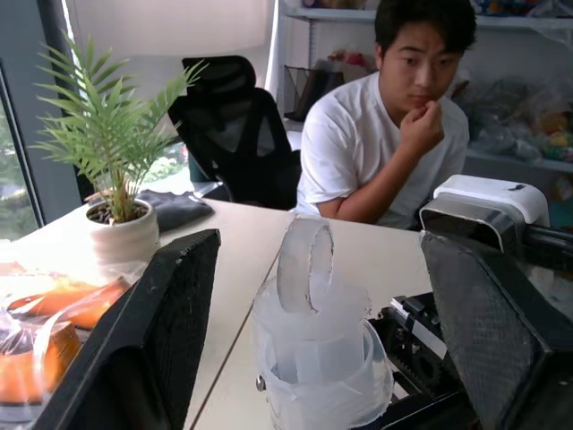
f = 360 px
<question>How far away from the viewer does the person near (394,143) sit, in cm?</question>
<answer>84.5cm</answer>
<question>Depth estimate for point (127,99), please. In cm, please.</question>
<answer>37.5cm</answer>
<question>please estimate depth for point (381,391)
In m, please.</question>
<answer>0.112m</answer>
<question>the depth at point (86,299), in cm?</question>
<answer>30.9cm</answer>
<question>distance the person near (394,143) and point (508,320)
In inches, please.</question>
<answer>32.8in</answer>
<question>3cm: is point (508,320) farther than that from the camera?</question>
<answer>Yes</answer>
